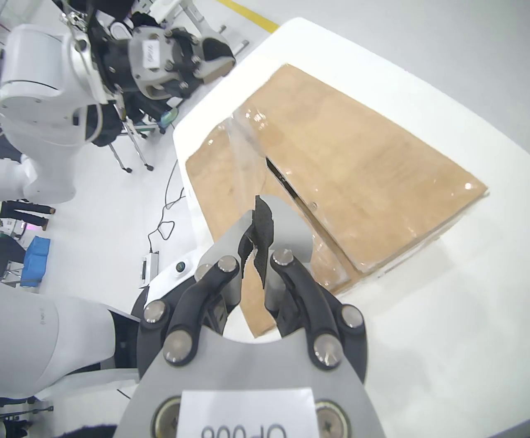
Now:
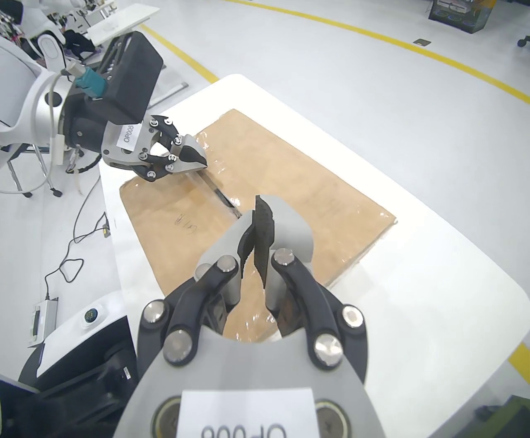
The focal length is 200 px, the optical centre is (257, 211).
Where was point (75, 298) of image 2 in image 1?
[171, 252]
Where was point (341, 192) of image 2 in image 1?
[413, 153]
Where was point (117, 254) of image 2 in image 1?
[192, 219]
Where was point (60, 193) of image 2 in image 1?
[152, 168]
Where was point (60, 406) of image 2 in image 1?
hidden
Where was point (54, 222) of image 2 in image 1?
[150, 191]
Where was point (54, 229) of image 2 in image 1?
[151, 197]
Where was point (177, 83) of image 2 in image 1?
[238, 43]
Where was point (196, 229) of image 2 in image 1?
[247, 200]
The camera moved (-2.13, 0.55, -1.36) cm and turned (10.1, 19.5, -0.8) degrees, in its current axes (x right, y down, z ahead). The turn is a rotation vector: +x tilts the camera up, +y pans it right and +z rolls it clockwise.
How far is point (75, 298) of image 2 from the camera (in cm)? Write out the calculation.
Match in image 1: (171, 252)
Lens distortion: too large to triangulate
Estimated depth ≈ 114.2 cm
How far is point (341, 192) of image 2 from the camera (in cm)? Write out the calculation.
Match in image 1: (413, 153)
Lens distortion: too large to triangulate
Estimated depth ≈ 22.3 cm
